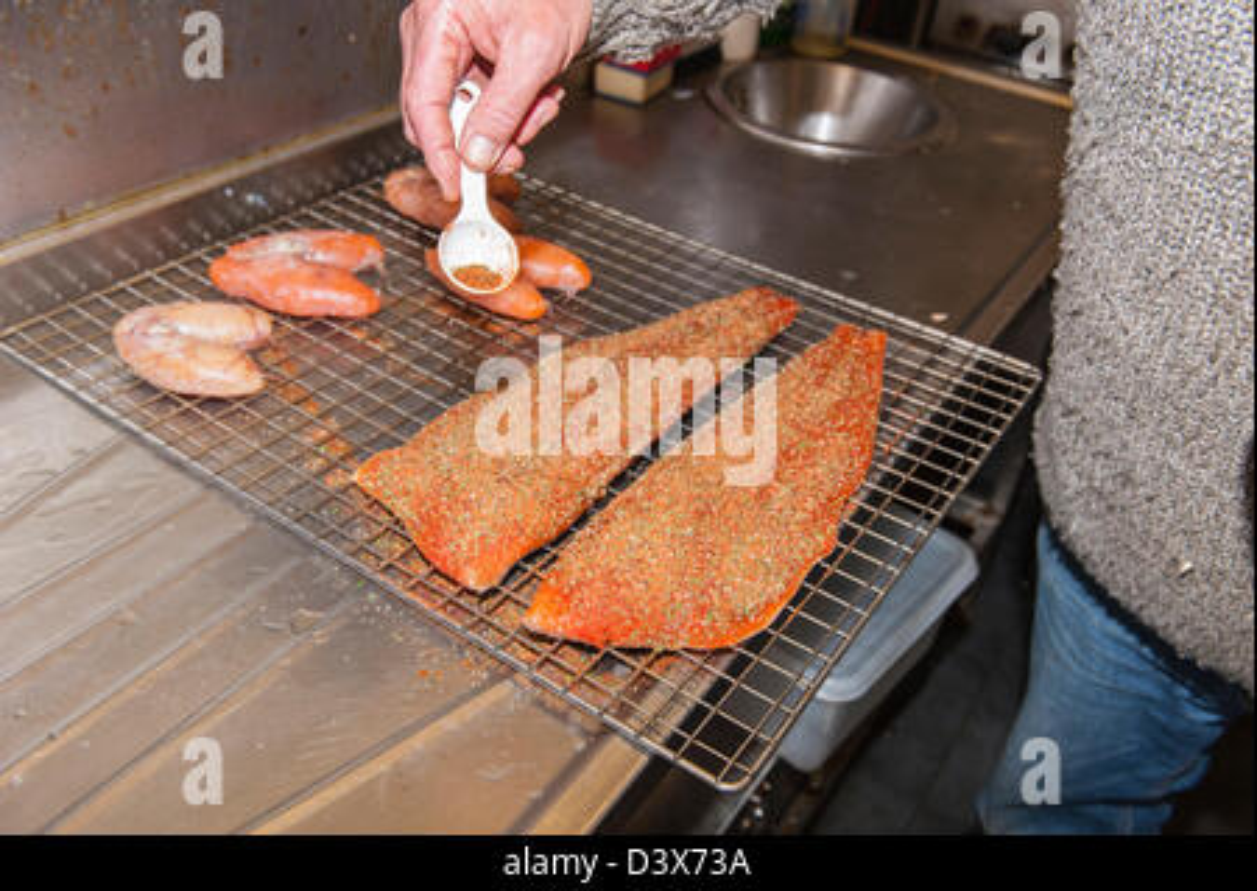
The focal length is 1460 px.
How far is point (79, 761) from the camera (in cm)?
65.5
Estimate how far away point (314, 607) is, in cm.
72.6
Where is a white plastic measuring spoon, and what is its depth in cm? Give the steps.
Pixel: (476, 222)
Edge pixels: (459, 85), (484, 291)
Apparent size = √((484 - 459)² + (291 - 85)²) = 208 px
Actual size ≈ 12.4 cm
Distance from the camera = focal length × actual size / apparent size = 1460 × 12.4 / 208 = 87.0 cm
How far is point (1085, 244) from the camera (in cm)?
77.5
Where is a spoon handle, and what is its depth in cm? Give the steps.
Pixel: (467, 174)
Edge pixels: (462, 82), (476, 216)
Apparent size = √((476 - 462)² + (216 - 82)²) = 135 px
Actual size ≈ 7.8 cm
Distance from the camera = focal length × actual size / apparent size = 1460 × 7.8 / 135 = 84.4 cm
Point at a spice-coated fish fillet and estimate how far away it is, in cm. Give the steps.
Pixel: (551, 479)
Edge pixels: (412, 534), (791, 300)
Apparent size = √((791 - 412)² + (534 - 300)²) = 445 px
Actual size ≈ 23.7 cm
Distance from the camera = focal length × actual size / apparent size = 1460 × 23.7 / 445 = 77.8 cm
